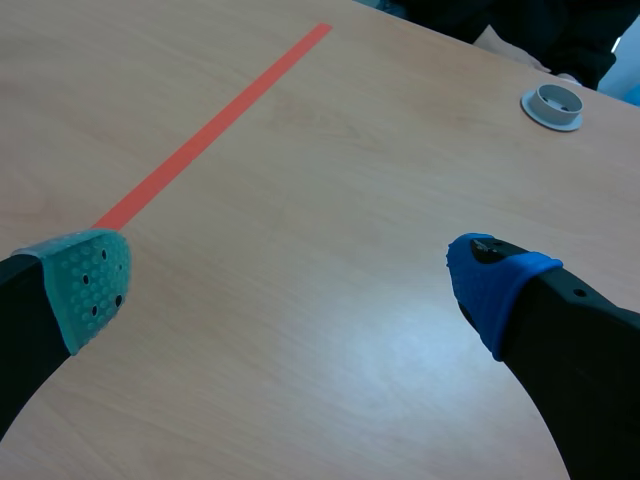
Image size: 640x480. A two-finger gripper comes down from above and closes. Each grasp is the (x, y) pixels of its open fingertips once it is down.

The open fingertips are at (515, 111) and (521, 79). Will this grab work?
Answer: No

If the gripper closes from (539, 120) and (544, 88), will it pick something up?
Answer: Yes

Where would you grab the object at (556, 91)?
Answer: [[523, 92], [582, 123]]

